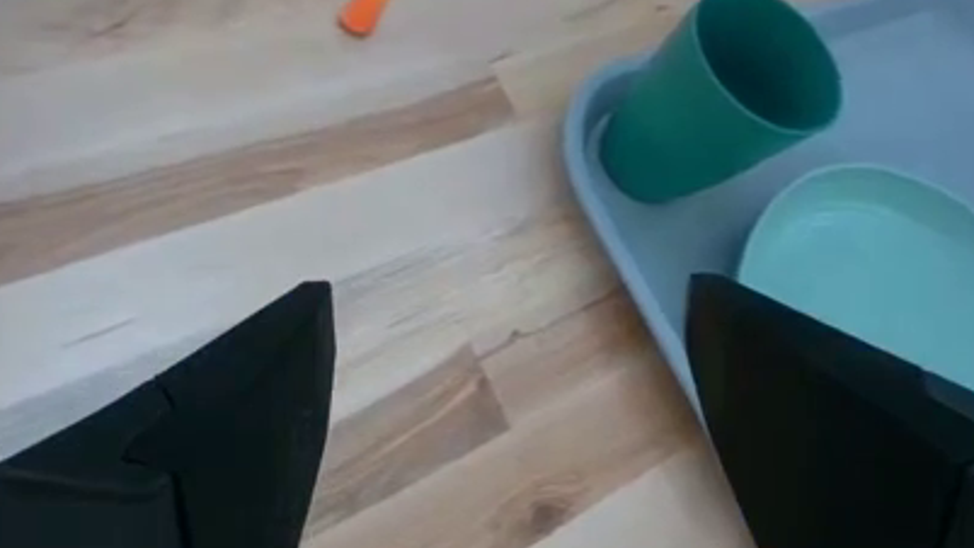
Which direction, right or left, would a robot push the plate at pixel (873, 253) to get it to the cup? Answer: left
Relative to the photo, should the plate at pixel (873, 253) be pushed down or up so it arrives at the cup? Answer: up
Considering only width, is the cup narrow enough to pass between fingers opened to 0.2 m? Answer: yes
